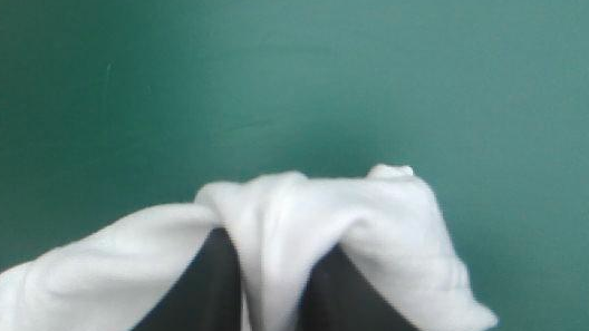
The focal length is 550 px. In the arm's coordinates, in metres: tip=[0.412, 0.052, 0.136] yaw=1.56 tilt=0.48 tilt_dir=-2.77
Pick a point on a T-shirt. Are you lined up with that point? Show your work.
T-shirt: pixel (292, 216)
Spot straight below the gripper: (263, 267)
Gap right in the picture ≈ 0.008 m
Gap up in the picture ≈ 0.013 m
Picture right, in the arm's axes = (cos(yaw), sin(yaw)) = (cos(1.56), sin(1.56)) = (0.011, 1.000)
Picture up, in the arm's axes = (-sin(yaw), cos(yaw)) = (-1.000, 0.011)
Move = gap right × picture right + gap up × picture up = 0.008 × (0.011, 1.000) + 0.013 × (-1.000, 0.011) = (-0.013, 0.008) m
New position = tip + move = (0.412, 0.052) + (-0.013, 0.008) = (0.399, 0.060) m
Distance to move = √((-0.013)² + 0.008²) = 0.015 m
Lined up (within 0.02 m)? 0.015 < 0.02, so yes
